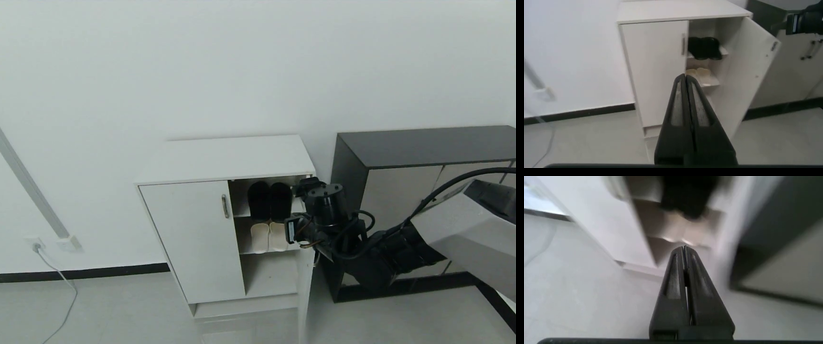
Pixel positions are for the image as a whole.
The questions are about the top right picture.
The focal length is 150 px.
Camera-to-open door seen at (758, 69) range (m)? 0.495m
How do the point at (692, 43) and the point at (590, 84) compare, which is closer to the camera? The point at (692, 43)
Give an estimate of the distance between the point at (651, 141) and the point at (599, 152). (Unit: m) 0.280m
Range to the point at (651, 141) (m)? 0.863m
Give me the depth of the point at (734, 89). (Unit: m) 0.657m
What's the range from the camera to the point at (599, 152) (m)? 0.814m
